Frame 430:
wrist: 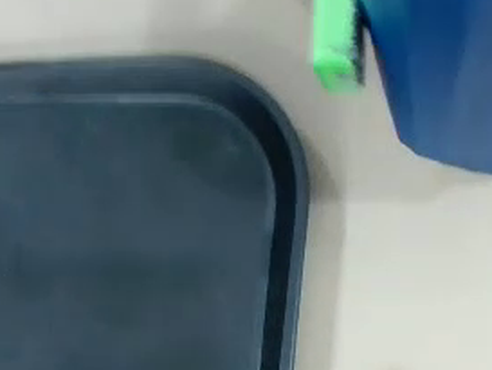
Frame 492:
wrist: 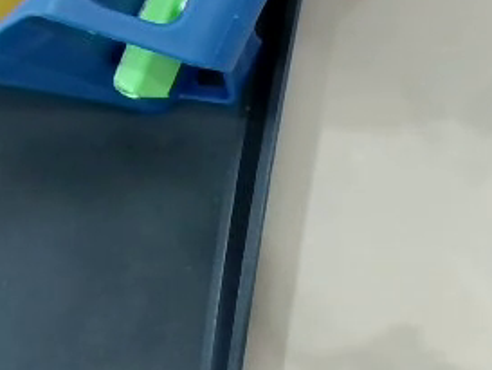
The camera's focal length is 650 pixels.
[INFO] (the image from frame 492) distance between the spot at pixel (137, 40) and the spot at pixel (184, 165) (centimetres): 10
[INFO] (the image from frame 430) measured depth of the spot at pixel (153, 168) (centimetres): 26
